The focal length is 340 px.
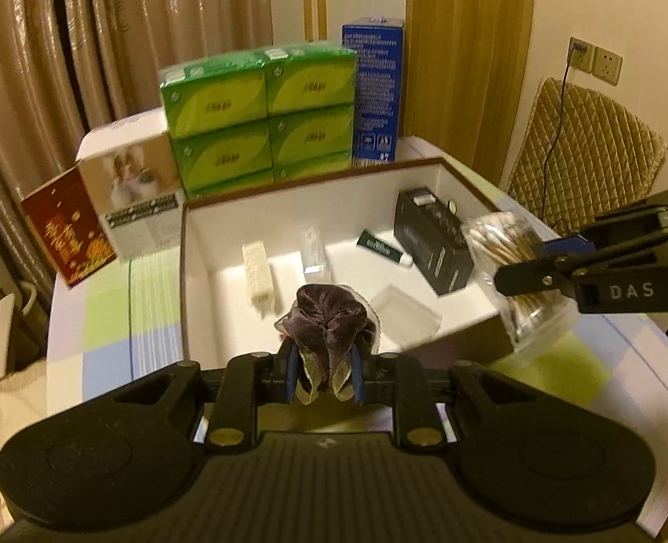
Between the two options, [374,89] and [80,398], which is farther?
[374,89]

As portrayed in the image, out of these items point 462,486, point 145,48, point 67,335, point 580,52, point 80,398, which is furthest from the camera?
point 145,48

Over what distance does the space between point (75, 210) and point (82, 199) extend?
18 mm

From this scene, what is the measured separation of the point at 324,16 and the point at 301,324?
957mm

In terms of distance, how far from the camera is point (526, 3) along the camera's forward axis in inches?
24.11

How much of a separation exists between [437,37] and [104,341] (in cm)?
83.5

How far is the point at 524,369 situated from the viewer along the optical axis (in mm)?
334

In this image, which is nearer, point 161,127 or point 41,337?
point 161,127

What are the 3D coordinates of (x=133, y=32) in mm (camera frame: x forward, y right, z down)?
(850, -744, -879)

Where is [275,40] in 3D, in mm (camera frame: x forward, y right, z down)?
(1090, -228, -906)

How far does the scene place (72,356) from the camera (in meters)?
0.330

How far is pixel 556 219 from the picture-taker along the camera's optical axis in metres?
0.846

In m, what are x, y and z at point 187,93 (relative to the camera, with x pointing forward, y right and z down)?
(0.336, -0.175, -0.212)

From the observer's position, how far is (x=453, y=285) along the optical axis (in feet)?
1.313

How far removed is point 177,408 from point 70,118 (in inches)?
54.32

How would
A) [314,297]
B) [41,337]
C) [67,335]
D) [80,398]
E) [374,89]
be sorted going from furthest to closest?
[41,337] > [374,89] > [67,335] > [80,398] > [314,297]

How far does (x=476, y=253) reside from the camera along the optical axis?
0.639ft

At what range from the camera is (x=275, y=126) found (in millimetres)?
428

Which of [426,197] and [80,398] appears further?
[426,197]

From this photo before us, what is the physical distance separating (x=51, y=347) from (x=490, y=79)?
1116 millimetres

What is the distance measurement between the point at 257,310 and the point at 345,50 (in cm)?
36.8

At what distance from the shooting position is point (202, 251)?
409 millimetres

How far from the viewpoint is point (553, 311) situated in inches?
6.71
